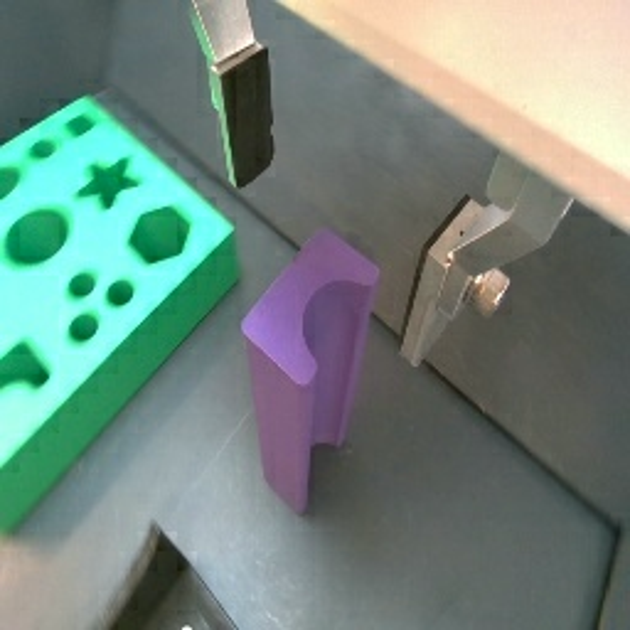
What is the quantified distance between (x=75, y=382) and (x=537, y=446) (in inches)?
13.20

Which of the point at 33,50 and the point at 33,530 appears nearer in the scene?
the point at 33,530

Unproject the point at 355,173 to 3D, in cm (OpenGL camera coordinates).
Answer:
(4.3, 9.5, -34.3)

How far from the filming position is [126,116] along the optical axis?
475mm

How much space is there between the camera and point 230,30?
11.6 centimetres

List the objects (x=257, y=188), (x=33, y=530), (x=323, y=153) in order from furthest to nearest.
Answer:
(x=257, y=188), (x=323, y=153), (x=33, y=530)

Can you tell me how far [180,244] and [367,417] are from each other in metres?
0.207

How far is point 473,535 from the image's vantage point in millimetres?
271

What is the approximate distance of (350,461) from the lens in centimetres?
29.2

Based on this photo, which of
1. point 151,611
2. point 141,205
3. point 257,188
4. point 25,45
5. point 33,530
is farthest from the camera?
point 25,45

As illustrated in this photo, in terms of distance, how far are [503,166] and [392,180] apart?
0.249m

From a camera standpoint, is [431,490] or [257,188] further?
[257,188]

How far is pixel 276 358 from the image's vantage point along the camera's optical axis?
0.156m

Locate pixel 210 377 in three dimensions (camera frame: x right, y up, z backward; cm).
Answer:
(-8.1, -3.9, -32.0)

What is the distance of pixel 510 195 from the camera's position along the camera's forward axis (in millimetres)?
88

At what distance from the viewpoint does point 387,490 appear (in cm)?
28.3

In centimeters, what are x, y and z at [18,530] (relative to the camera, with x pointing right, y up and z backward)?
(-20.0, -11.2, -26.3)

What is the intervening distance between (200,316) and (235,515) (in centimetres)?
13.2

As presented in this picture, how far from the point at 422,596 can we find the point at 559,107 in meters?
0.255

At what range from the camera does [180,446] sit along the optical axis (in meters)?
0.293

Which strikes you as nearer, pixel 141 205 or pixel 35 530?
pixel 35 530

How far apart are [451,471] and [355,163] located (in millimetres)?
209

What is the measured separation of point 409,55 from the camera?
0.077 meters
